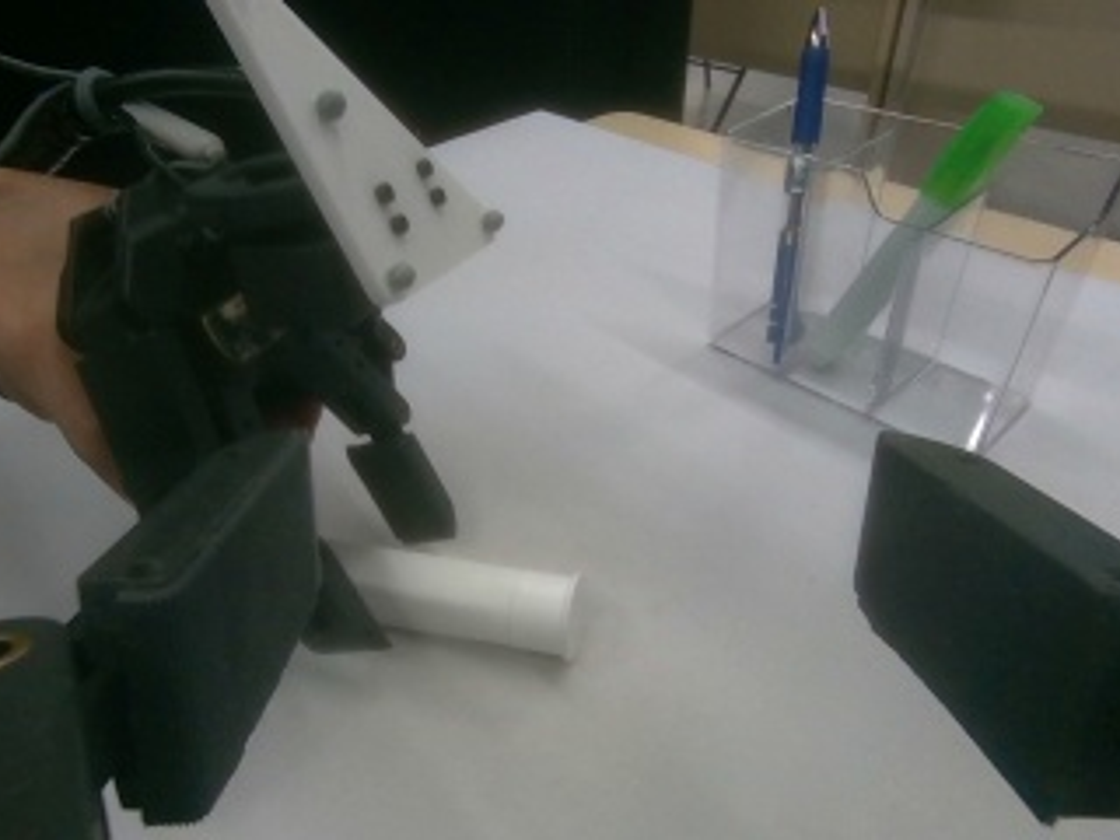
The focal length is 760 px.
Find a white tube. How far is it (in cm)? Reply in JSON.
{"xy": [470, 600], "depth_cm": 23.2}
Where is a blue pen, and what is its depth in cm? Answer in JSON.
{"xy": [799, 176], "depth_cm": 28.4}
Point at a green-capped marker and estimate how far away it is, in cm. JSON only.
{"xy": [950, 194], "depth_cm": 27.5}
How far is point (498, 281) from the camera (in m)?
0.43
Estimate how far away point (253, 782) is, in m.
0.21
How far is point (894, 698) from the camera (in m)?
0.22
